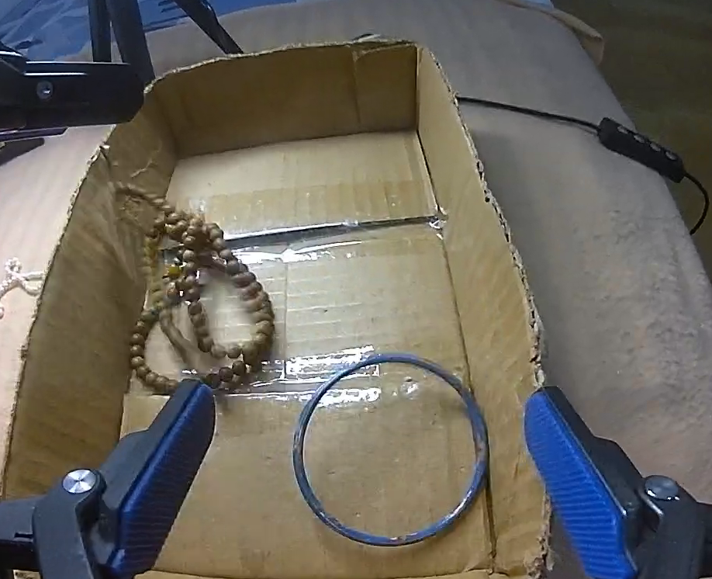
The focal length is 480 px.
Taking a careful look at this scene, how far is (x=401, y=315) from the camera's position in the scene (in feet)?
0.69

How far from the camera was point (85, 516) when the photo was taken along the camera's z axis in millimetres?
65

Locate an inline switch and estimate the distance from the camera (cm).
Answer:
[641, 140], 26.4 cm

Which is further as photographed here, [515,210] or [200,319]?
[515,210]

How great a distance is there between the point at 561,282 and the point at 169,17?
515 millimetres

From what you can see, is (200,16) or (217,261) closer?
(217,261)

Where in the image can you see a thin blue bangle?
[300, 452]

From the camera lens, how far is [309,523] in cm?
16.4

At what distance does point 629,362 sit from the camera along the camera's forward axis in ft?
0.63

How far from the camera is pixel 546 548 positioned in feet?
0.33

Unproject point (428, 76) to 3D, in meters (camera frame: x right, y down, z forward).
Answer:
(0.037, -0.110, 0.228)

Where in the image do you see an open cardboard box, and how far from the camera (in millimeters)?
(283,81), 253 millimeters

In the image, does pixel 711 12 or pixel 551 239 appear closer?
pixel 551 239

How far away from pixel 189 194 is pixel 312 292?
10.5 cm

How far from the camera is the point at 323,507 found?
0.544ft

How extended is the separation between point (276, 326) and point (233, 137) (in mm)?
134

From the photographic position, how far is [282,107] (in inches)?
10.47

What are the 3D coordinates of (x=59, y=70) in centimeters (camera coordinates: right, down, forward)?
(-8.3, -5.9, 10.4)

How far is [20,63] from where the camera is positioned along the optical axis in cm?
8.9

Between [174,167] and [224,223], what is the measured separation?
0.07 meters
